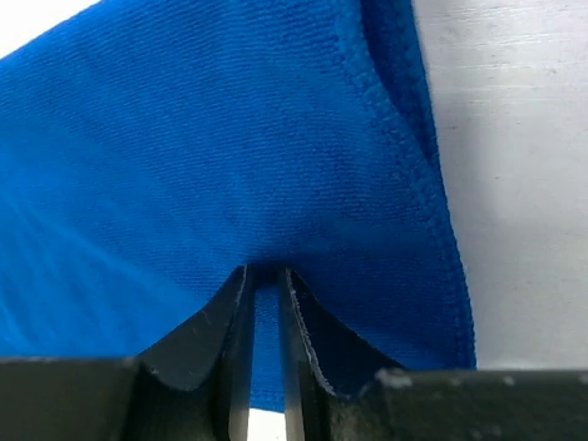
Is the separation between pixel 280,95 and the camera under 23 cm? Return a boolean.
true
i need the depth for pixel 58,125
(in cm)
16.2 cm
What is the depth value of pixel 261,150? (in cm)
13.1 cm
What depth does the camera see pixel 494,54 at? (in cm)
10.3 cm
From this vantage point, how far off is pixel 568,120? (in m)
0.102 m
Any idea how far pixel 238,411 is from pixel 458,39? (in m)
0.092 m
